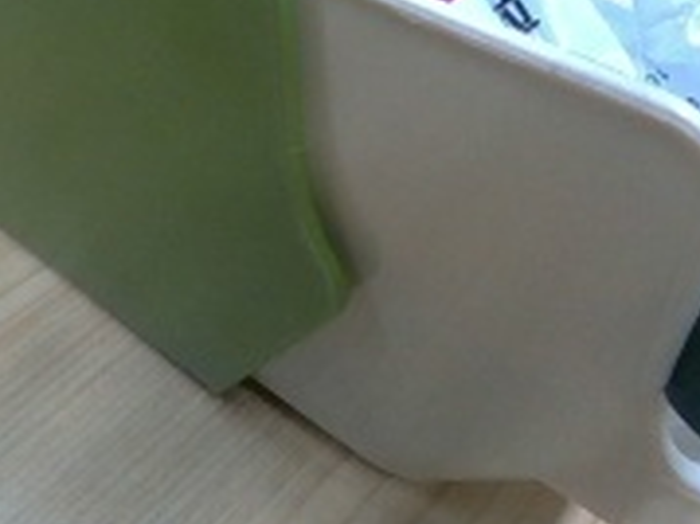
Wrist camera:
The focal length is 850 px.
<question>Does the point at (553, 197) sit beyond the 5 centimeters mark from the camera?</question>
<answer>yes</answer>
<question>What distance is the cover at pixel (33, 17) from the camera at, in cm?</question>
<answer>~12.5 centimeters</answer>
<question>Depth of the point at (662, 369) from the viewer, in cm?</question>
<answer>~9.3 centimeters</answer>
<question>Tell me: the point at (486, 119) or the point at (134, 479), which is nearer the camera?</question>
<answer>the point at (486, 119)</answer>
